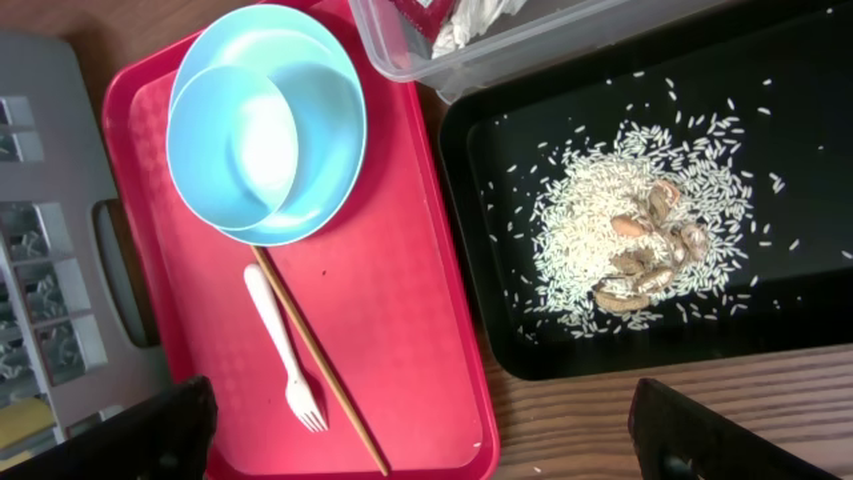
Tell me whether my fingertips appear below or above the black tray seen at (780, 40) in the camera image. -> Below
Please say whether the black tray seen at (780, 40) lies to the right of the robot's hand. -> Yes
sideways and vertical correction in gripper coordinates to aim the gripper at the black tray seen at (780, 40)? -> 20.2 cm to the right, then 7.3 cm up
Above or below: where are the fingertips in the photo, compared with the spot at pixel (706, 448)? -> Above
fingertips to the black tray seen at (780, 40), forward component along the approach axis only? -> About 19.9 cm
